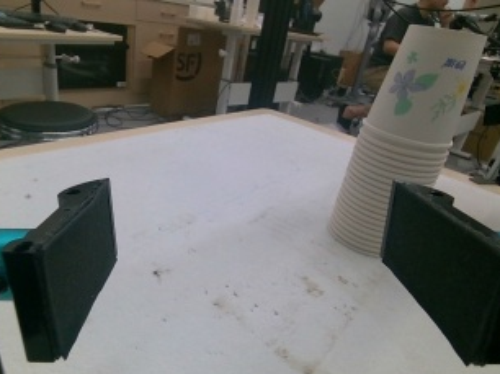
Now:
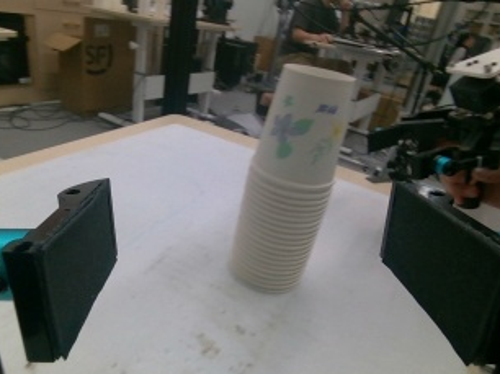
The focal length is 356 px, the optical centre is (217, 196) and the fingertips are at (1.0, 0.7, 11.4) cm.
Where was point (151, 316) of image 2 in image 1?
[257, 256]
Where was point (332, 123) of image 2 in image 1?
[458, 79]
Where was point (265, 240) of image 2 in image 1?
[373, 200]
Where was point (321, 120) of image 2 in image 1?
[446, 75]
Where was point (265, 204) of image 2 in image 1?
[376, 162]
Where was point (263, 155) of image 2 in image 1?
[380, 113]
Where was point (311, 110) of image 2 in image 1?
[437, 64]
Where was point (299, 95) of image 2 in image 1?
[425, 51]
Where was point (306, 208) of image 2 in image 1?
[421, 167]
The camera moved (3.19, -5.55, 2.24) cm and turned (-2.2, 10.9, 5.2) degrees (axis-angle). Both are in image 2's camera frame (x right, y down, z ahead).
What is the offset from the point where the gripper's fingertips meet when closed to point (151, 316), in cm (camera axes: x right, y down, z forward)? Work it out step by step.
Match in image 1: (257, 256)
Lens distortion: small
Without the rotation = (257, 256) rotated by (2.2, -10.9, -5.2) degrees = (194, 241)
Shift in y = 241 − 316 = -75 px
Pixels from centre = 241 − 196 = 45 px
Depth = (focal length × move down − pixels from centre × move ahead) / shift = (356 × (-5.55) − 45 × 2.24) / (-75) = (-1975.8 − 100.8) / (-75) = -2076.6 / (-75) = 27.7 cm
Right of the camera = (x − centre x) × depth / focal length = (151 − 217) × 27.7 / 356 = -5.1 cm
Down from the camera = (y − centre y) × depth / focal length = (316 − 196) × 27.7 / 356 = 9.3 cm
From the fingertips = (right, down, depth) − fingertips = (-5.1, 9.3, 27.7) − (1.0, 0.7, 11.4) = (-6.1, 8.6, 16.3) cm
Between the fingers? no
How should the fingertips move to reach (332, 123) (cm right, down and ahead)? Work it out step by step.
Match in image 1: (458, 79)
Lens distortion: small
Without the rotation = (458, 79) rotated by (2.2, -10.9, -5.2) degrees = (361, 59)
Shift in y = 59 − 123 = -64 px
Pixels from centre = 59 − 196 = -137 px
Depth = (focal length × move down − pixels from centre × move ahead) / shift = (356 × (-5.55) − (-137) × 2.24) / (-64) = (-1975.8 − (-306.88)) / (-64) = -1668.92 / (-64) = 26.1 cm
Right of the camera = (x − centre x) × depth / focal length = (332 − 217) × 26.1 / 356 = 8.4 cm
Down from the camera = (y − centre y) × depth / focal length = (123 − 196) × 26.1 / 356 = -5.4 cm
From the fingertips = (right, down, depth) − fingertips = (8.4, -5.4, 26.1) − (1.0, 0.7, 11.4) = (7.4, -6.1, 14.7) cm
Between the fingers? no
